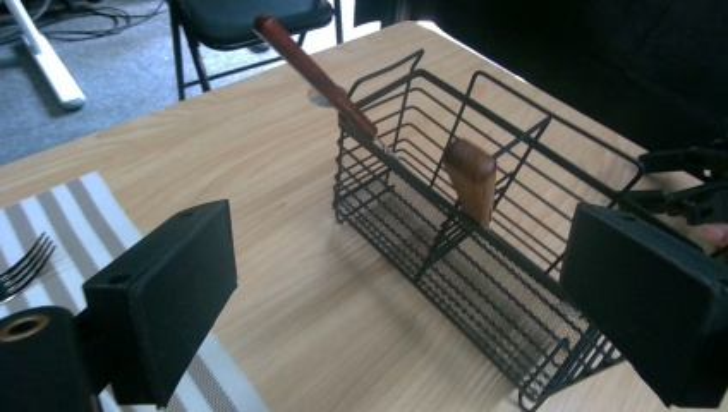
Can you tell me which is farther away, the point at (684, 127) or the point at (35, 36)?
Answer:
the point at (35, 36)
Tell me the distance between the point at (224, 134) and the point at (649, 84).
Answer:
122.1 centimeters
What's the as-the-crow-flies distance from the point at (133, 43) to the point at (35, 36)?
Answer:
30.6 centimeters
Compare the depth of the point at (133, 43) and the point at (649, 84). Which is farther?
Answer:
the point at (133, 43)
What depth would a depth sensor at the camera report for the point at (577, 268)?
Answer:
9.0 centimeters
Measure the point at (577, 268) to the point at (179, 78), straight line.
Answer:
122.9 centimeters
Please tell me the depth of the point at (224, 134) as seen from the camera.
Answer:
38.9 centimeters
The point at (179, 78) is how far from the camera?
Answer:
109.0 centimeters
